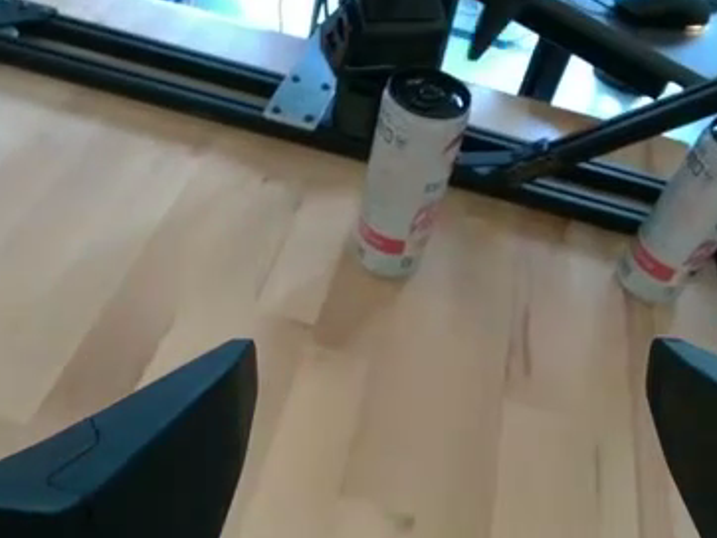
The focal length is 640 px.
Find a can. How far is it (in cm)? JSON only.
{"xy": [422, 117], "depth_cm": 39.3}
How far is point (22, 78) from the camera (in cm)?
58.2
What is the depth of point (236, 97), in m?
0.60
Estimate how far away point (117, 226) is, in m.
0.49
